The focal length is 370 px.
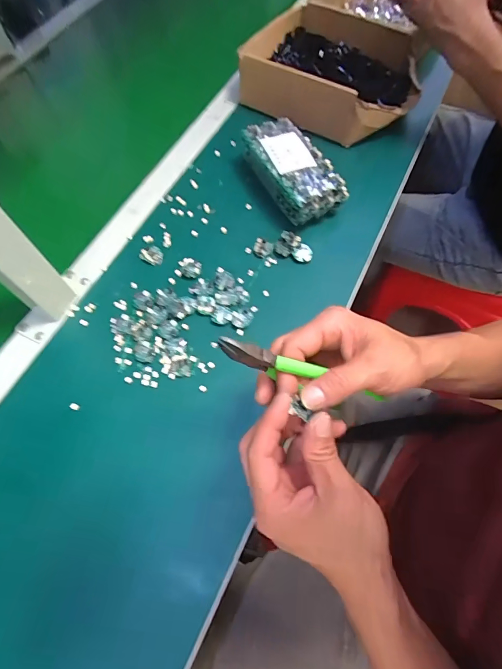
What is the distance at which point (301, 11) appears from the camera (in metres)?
0.600

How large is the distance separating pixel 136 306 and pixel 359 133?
40.5 cm

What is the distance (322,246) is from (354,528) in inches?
13.24

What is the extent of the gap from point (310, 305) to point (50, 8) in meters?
0.883

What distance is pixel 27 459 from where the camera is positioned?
370 millimetres

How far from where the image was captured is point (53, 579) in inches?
13.63

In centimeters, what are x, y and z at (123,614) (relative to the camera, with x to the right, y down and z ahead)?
(-11.5, 25.3, 33.3)

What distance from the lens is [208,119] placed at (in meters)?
0.586

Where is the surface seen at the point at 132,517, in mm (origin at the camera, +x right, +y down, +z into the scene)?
(-117, 180, 363)

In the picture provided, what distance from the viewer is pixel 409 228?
67.0 centimetres

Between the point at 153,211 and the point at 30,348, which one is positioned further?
the point at 153,211

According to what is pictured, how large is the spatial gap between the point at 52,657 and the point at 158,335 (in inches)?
12.15

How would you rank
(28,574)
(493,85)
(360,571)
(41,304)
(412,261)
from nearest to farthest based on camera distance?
(360,571)
(28,574)
(41,304)
(493,85)
(412,261)

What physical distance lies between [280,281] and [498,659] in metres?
0.372

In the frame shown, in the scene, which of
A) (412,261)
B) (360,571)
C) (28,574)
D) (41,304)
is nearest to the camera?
(360,571)

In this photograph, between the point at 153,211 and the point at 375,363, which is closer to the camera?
the point at 375,363

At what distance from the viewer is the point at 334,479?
24.9 cm

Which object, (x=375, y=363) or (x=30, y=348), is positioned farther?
(x=30, y=348)

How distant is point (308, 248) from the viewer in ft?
1.531

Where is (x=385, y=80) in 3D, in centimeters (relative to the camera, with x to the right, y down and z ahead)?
(21.5, -40.7, 58.9)

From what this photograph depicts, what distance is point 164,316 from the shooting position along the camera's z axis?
43.5 cm

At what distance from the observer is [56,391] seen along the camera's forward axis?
402 millimetres

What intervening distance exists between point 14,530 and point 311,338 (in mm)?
335
